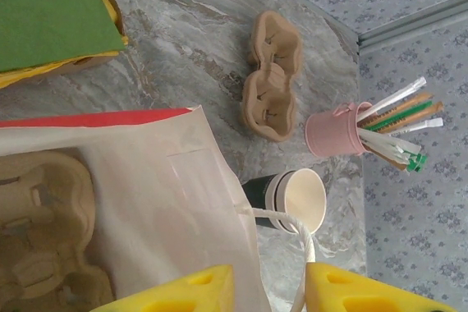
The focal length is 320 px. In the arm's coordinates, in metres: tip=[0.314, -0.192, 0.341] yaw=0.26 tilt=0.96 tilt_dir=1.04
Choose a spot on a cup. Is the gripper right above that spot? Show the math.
Cup: at (294, 200)
Going straight down, the gripper lands at: (51, 236)
Offset right in the image ≈ 0.305 m
Offset up in the image ≈ 0.039 m
Image right, in the arm's axes = (cos(yaw), sin(yaw)) = (cos(0.26), sin(0.26)) = (0.966, 0.257)
Image up, in the arm's axes = (-sin(yaw), cos(yaw)) = (-0.257, 0.966)
Move = offset right × image right + offset up × image up = 0.305 × (0.966, 0.257) + 0.039 × (-0.257, 0.966) = (0.285, 0.116) m
Goal = tip + move = (0.314, -0.192) + (0.285, 0.116) = (0.599, -0.076) m
Length of the move = √(0.285² + 0.116²) = 0.308 m
Lined up (within 0.02 m)? 0.308 ≥ 0.02, so no
